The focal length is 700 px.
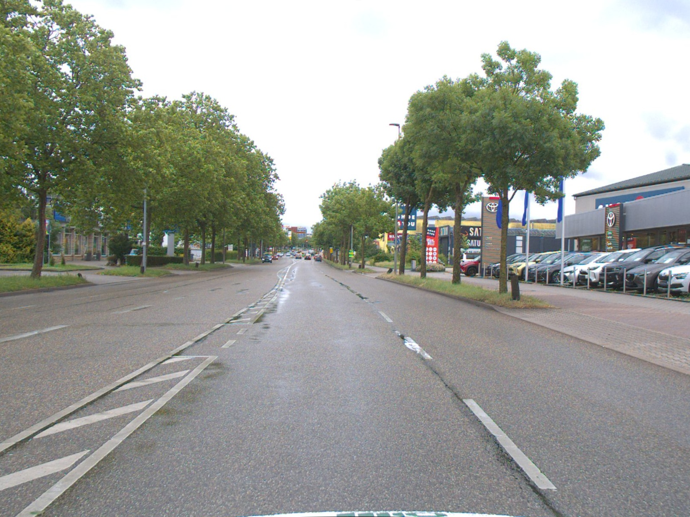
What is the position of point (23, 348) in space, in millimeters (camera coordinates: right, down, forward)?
(-5091, 1362, 11100)

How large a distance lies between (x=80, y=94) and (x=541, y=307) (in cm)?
2321

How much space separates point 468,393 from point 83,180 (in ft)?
109

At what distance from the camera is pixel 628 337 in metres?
12.5

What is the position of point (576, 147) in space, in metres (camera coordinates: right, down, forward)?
(6.43, -2.95, 19.25)

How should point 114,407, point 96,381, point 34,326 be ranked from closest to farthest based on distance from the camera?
point 114,407, point 96,381, point 34,326

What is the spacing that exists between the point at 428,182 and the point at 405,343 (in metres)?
25.1

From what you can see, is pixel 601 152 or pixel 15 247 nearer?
pixel 601 152

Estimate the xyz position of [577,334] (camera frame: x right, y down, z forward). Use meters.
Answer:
(4.49, 1.40, 13.38)

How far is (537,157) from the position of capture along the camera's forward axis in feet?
62.2

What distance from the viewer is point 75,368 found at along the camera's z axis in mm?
9244

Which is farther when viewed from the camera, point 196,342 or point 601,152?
point 601,152

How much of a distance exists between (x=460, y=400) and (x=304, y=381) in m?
1.92

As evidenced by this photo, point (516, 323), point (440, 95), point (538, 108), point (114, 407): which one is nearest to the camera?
point (114, 407)

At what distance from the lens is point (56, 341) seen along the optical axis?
12.1 metres

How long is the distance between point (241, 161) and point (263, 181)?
13.4m

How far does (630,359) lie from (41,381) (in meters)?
8.00

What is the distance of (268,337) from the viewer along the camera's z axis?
1287 cm

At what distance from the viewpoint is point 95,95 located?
31.7 meters

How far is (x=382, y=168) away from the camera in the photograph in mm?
45707

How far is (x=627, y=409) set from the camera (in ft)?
22.7

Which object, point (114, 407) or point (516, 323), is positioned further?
point (516, 323)

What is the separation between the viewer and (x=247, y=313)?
1765 centimetres
